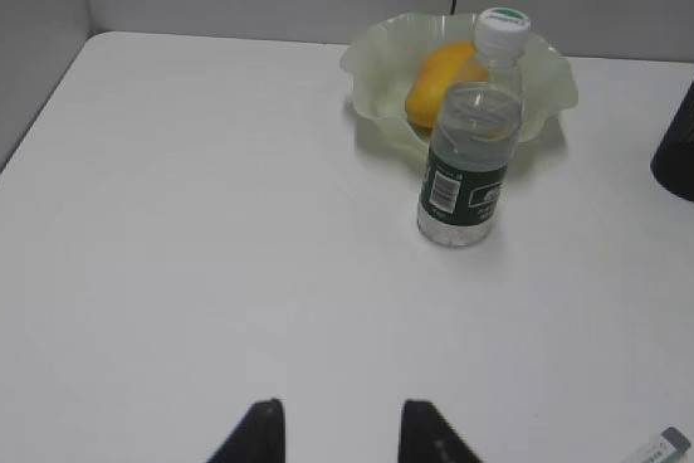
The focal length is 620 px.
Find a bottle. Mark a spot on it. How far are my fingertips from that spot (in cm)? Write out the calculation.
Where the fingertips would meet: pixel (341, 461), depth: about 12.0 cm
Bottle: pixel (475, 131), depth: about 41.1 cm
Ahead = object depth - fingertip depth = 41.1 - 12.0 = 29.1 cm
Right of the fingertips: about 9.6 cm
Down from the fingertips: about -13.3 cm
Total distance = sqrt(ahead^2 + right^2 + down^2) = sqrt(29.1^2 + 9.6^2 + (-13.3)^2) = 33.4 cm
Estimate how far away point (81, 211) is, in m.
0.502
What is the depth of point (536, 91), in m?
0.582
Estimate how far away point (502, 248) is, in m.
0.488
